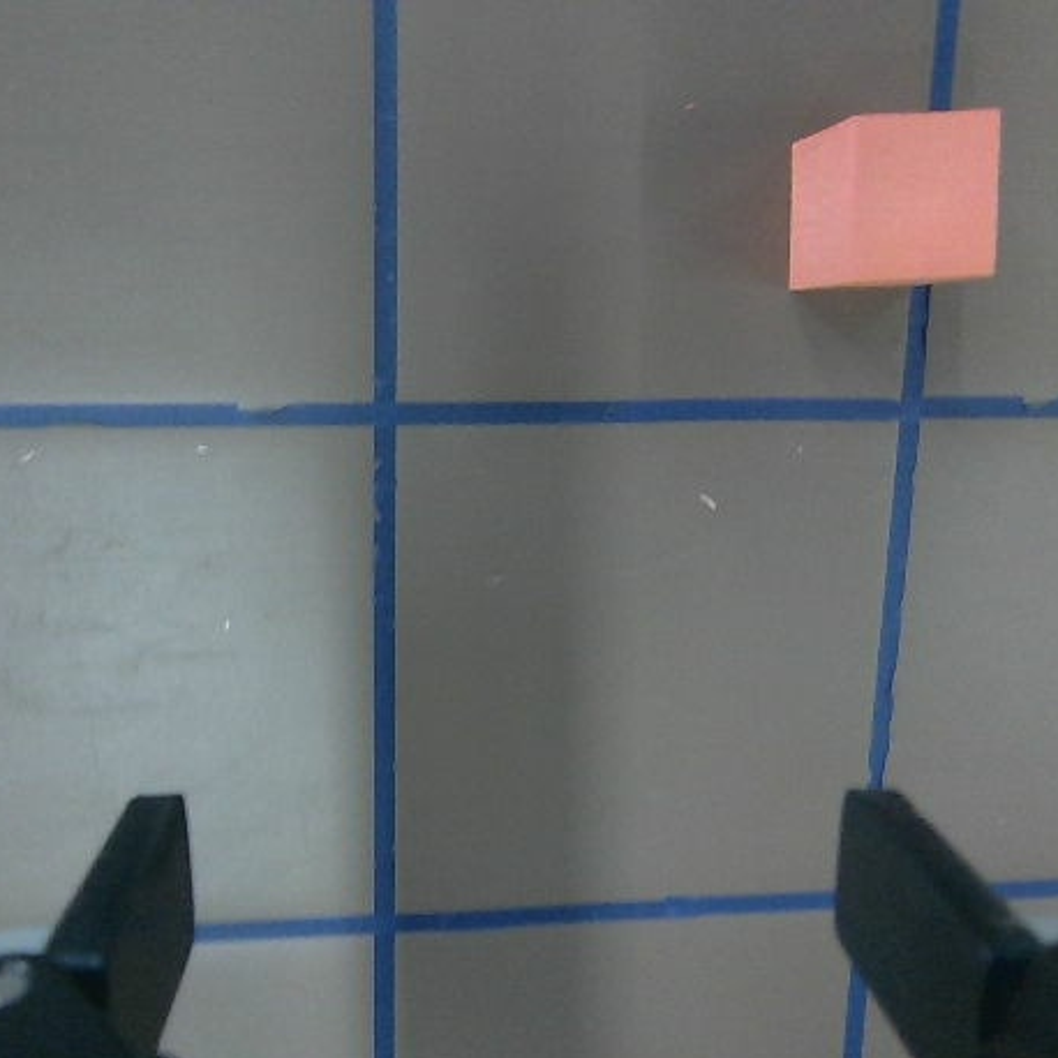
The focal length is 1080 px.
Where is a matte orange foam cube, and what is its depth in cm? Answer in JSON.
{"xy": [895, 190], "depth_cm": 41.1}
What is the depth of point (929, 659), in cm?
51.5
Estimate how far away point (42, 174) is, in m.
0.441
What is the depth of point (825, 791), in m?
0.524
